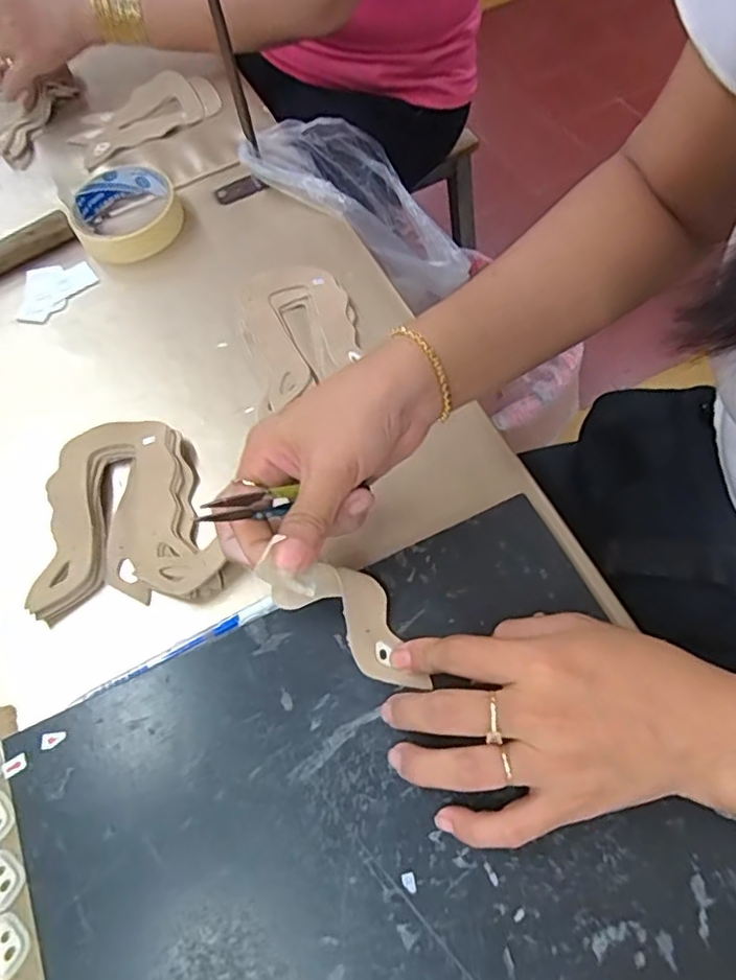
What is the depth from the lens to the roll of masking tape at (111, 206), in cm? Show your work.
Edges: (64, 212), (184, 212)
Physical size across the line of sight ≈ 9.7 cm
Apparent size = 184 − 64 = 120 px
Focal length ≈ 640 px
Depth = focal length × physical size ÷ apparent size = 640 × 9.7 ÷ 120 = 51.7 cm
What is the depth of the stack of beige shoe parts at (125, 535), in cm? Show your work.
Edges: (147, 421), (147, 605)
Physical size across the line of sight ≈ 11.3 cm
Apparent size = 605 − 421 = 184 px
Depth = focal length × physical size ÷ apparent size = 640 × 11.3 ÷ 184 = 39.3 cm
